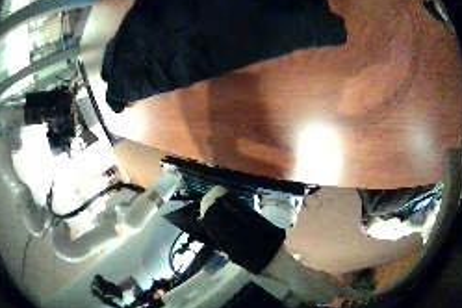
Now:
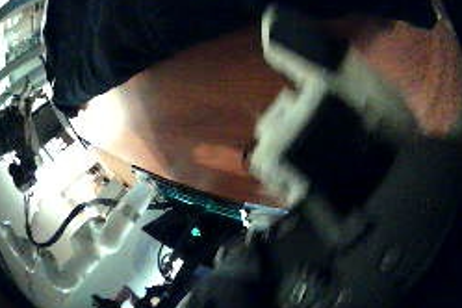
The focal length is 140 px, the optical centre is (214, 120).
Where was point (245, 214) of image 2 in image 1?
[258, 199]
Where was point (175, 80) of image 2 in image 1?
[223, 87]
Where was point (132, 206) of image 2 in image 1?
[158, 194]
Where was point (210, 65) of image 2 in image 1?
[243, 80]
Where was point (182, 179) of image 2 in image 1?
[214, 158]
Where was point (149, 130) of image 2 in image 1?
[197, 119]
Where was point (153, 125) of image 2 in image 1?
[201, 115]
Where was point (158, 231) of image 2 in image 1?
[178, 219]
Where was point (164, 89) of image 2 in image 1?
[215, 92]
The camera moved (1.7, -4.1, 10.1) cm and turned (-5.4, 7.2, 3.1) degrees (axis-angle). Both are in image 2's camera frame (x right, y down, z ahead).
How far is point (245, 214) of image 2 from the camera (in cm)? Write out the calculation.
Match in image 1: (258, 199)
Lens distortion: too large to triangulate
Depth by eye ≈ 31.2 cm
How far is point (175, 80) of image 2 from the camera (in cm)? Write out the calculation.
Match in image 1: (223, 87)
Lens distortion: small
With the camera's turn undone = (223, 87) rotated by (5.4, -7.2, -3.1) degrees = (203, 73)
Parallax in x = 203 − 175 = 28 px
Pixels from centre = 203 − 214 = -11 px
Depth = (focal length × move right − pixels from centre × move ahead) ÷ parallax = (140 × 1.7 − (-11) × 10.1) ÷ 28 = (238 − (-111.1)) ÷ 28 = 349.1 ÷ 28 = 12.5 cm
